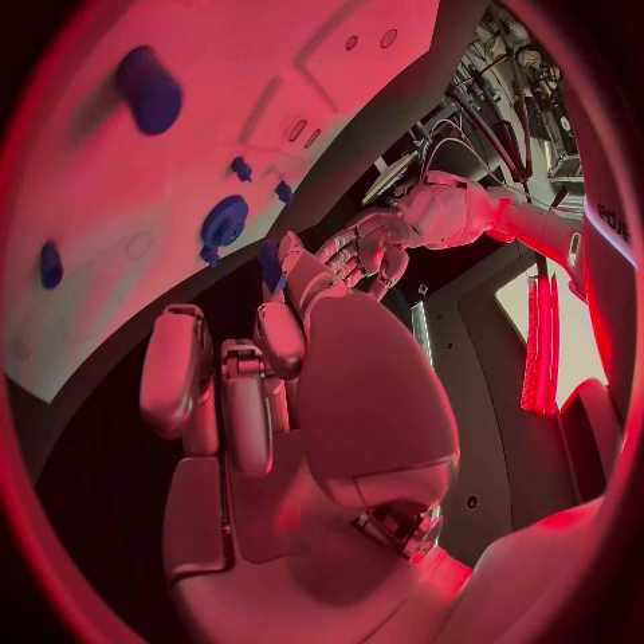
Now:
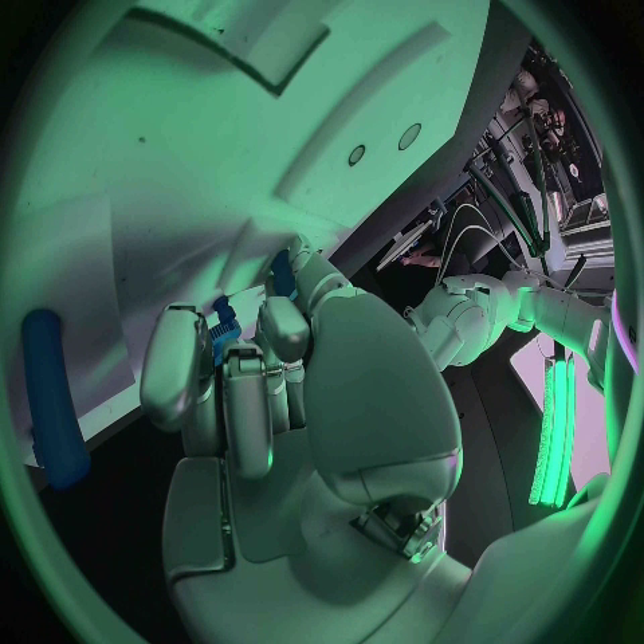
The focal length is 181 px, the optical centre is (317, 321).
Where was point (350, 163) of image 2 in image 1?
[347, 48]
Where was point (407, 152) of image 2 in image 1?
[388, 51]
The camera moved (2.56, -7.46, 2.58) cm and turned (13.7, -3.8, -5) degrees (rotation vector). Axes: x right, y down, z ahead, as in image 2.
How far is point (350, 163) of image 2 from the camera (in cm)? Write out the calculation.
Same point in image 1: (347, 48)
Lens distortion: too large to triangulate
Depth by eye ≈ 8.8 cm
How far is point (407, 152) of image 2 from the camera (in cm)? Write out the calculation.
Same point in image 1: (388, 51)
Lens distortion: too large to triangulate
Depth by eye ≈ 11.5 cm
